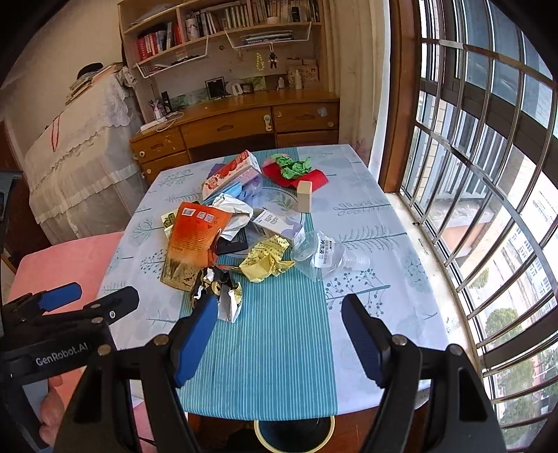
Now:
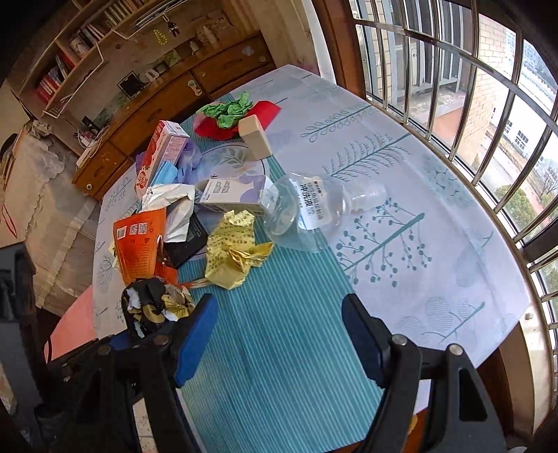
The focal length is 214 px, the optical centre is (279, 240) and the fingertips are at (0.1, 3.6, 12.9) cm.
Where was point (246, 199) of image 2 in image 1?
[285, 233]
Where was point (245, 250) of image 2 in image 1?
[275, 260]
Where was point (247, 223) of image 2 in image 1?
[285, 246]
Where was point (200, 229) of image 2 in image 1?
[243, 238]
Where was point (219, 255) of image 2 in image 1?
[254, 258]
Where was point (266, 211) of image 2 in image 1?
[294, 247]
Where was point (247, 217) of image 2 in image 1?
[285, 243]
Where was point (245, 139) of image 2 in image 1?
[298, 195]
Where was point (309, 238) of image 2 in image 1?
[314, 271]
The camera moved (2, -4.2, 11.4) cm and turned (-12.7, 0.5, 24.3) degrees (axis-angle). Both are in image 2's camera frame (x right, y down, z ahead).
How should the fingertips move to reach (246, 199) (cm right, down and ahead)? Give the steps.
Same point in image 1: (285, 233)
Lens distortion: small
Corrected for the turn = (285, 233) rotated by (12.7, -0.5, -24.3) degrees = (270, 184)
Parallax in x = 270 − 246 = 24 px
Pixels from centre = 270 − 279 = -9 px
Depth = (focal length × move right − pixels from centre × move ahead) ÷ parallax = (214 × 2 − (-9) × 11.4) ÷ 24 = (428 − (-102.6)) ÷ 24 = 530.6 ÷ 24 = 22.1 cm
Right of the camera = (x − centre x) × depth ÷ focal length = (246 − 279) × 22.1 ÷ 214 = -3.4 cm
Down from the camera = (y − centre y) × depth ÷ focal length = (199 − 240) × 22.1 ÷ 214 = -4.2 cm
From the fingertips = (right, down, depth) − fingertips = (-3.4, -4.2, 22.1) − (0.1, 3.6, 12.9) = (-3.5, -7.8, 9.2) cm
Is that point where the fingertips would close? no
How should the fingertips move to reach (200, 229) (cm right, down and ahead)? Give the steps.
Same point in image 1: (243, 238)
Lens distortion: too large to triangulate
Depth ≈ 25.5 cm
Right of the camera ≈ -9.9 cm
Down from the camera ≈ -1.3 cm
From the fingertips = (right, down, depth) − fingertips = (-9.9, -1.3, 25.5) − (0.1, 3.6, 12.9) = (-10.0, -4.9, 12.6) cm
Is that point where the fingertips would close? no
